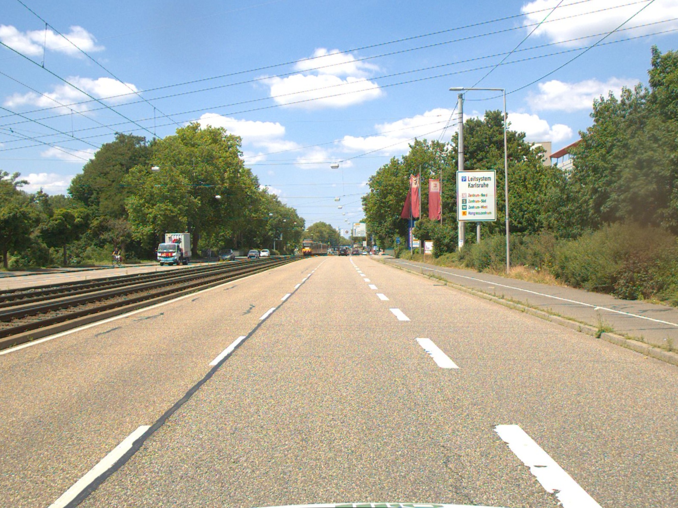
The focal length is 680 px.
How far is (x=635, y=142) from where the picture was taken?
30267 mm

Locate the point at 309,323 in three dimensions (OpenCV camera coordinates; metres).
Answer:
(-0.59, 1.32, 13.67)

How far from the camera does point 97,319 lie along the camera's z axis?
1394 cm

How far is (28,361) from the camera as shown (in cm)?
901

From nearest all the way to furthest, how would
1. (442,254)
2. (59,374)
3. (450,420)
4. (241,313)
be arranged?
1. (450,420)
2. (59,374)
3. (241,313)
4. (442,254)

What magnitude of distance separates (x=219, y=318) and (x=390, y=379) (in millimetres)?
7182

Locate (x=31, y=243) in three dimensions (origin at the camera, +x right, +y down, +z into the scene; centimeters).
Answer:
(-2633, -83, 5907)

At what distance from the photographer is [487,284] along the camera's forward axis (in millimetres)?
24904

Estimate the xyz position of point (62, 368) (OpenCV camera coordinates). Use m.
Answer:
(-3.39, 1.34, 8.48)

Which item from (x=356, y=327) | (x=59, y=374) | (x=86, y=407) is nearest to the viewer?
(x=86, y=407)

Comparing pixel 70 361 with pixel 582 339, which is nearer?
pixel 70 361

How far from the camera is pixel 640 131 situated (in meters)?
36.4

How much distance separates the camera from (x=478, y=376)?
320 inches

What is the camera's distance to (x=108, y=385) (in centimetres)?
752

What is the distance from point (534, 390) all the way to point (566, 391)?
1.08ft

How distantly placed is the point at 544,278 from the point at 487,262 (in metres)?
11.4

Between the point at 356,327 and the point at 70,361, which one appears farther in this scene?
the point at 356,327

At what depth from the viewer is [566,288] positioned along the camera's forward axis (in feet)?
71.0

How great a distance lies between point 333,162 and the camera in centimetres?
5569

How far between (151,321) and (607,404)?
967cm

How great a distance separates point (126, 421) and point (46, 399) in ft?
4.39

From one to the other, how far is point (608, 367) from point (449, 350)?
2249 mm

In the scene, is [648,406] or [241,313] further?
[241,313]
